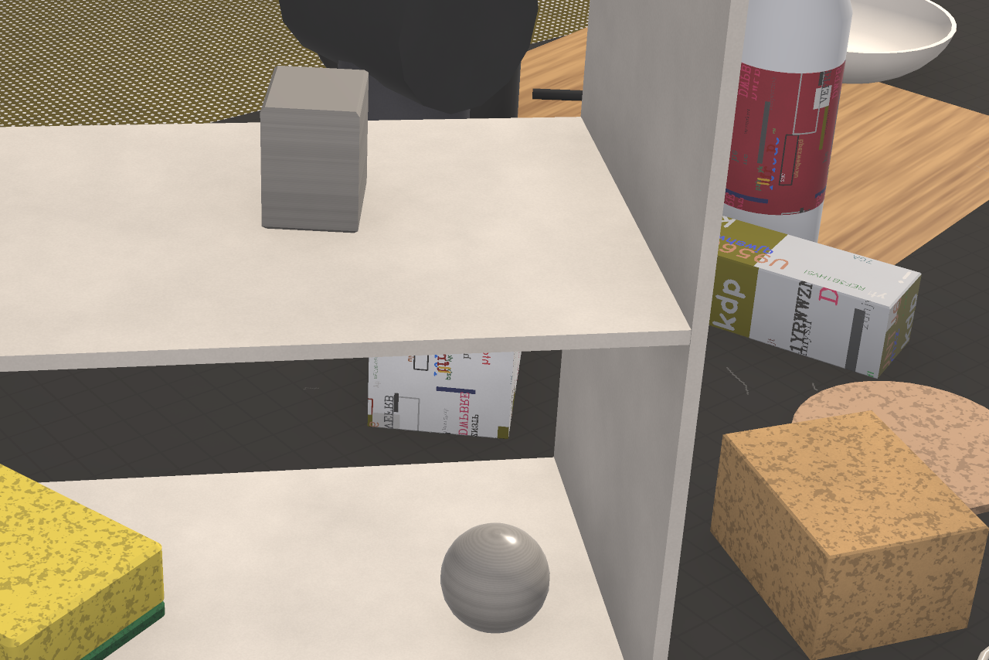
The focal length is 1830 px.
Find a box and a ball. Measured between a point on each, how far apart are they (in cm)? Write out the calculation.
Box: pixel (846, 533), depth ~ 66.0 cm
Ball: pixel (494, 577), depth ~ 64.4 cm
Difference in the image plane ~ 12.8 cm
Depth difference = 66.0 - 64.4 = 1.6 cm
Distance = sqrt(difference in the image plane**2 + depth difference**2) = sqrt(12.8**2 + 1.6**2) = 12.9 cm
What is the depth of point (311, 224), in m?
0.597
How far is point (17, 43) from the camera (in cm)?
352.2
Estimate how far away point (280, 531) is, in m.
0.715
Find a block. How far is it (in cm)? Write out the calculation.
Pixel: (314, 149)
Edge pixels: (311, 230), (315, 67)
Size in the image = sqrt((315 - 311)**2 + (230 - 67)**2) = 163 px
True size ~ 5.5 cm
Distance = focal length * true size / size in the image = 1830 * 5.5 / 163 = 61.7 cm
